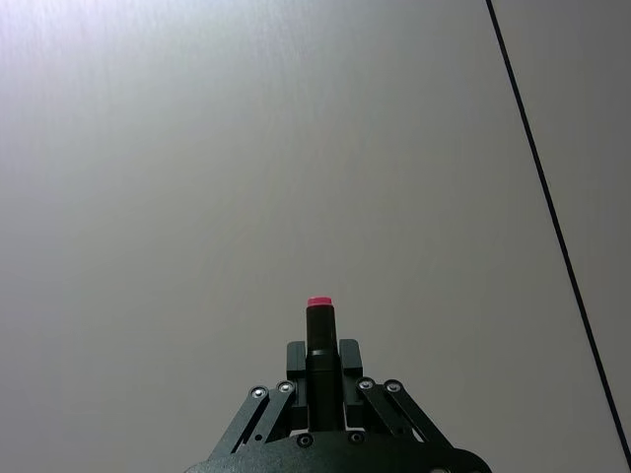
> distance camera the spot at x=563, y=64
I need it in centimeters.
30.5 centimeters
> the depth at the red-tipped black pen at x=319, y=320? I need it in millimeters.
169 millimeters
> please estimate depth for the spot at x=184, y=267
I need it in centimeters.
37.7 centimeters
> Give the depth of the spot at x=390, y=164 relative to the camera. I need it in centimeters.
33.6 centimeters
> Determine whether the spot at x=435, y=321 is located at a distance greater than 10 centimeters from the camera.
yes
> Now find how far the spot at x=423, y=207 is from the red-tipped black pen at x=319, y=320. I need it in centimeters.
19.3 centimeters
